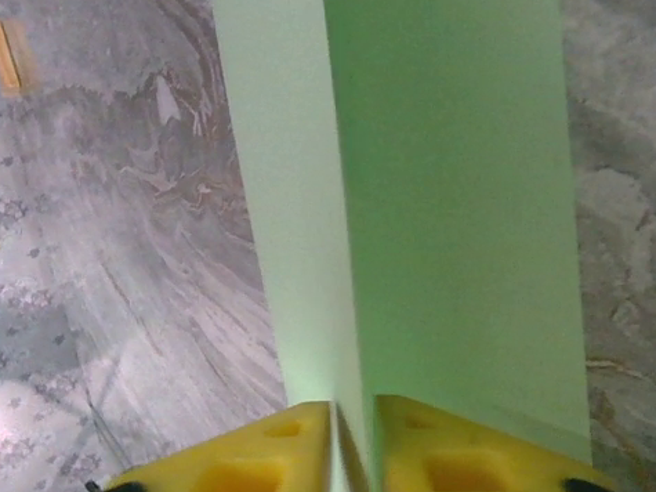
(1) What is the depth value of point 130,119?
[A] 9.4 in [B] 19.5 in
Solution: A
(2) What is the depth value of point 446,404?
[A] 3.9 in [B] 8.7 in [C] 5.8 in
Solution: A
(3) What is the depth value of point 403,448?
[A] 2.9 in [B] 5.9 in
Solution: A
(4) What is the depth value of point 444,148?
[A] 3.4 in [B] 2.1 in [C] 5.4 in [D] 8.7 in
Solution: A
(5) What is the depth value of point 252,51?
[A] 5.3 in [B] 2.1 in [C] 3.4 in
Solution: A
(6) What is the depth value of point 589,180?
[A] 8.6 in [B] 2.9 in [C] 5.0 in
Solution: B
